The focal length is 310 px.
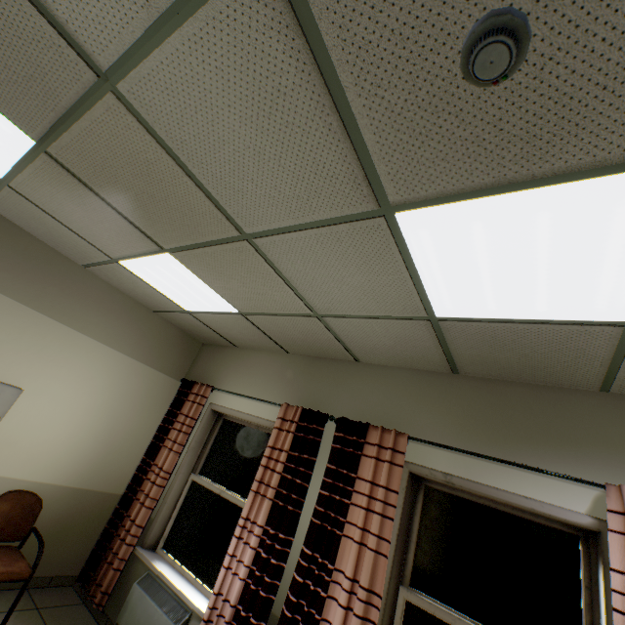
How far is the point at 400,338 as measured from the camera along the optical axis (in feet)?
8.64

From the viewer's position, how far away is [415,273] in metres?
1.88

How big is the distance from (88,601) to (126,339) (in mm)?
2975

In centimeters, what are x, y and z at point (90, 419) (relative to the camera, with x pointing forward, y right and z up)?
(390, -277, -133)

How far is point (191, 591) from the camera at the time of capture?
303cm

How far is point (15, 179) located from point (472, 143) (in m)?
3.27

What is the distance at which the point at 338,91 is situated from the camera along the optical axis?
3.74 feet

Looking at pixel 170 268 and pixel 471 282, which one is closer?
pixel 471 282

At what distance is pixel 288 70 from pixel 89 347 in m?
4.06

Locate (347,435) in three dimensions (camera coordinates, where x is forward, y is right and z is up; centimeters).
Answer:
(298, 33, -117)

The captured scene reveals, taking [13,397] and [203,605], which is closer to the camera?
[203,605]

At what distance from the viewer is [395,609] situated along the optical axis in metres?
2.31

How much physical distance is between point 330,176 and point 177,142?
815 millimetres

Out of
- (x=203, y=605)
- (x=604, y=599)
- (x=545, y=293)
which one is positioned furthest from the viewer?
(x=203, y=605)

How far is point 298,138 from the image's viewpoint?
134cm

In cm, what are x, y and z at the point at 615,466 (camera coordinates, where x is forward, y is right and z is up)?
(208, 202, -102)

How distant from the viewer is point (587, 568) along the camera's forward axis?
2008 mm

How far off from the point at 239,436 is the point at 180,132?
137 inches

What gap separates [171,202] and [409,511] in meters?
2.98

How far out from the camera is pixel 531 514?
2271 millimetres

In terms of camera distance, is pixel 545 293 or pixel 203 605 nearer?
pixel 545 293

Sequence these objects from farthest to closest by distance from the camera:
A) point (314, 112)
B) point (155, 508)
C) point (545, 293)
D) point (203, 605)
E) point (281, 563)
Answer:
point (155, 508), point (203, 605), point (281, 563), point (545, 293), point (314, 112)

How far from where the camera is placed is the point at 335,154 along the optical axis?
1.35 meters
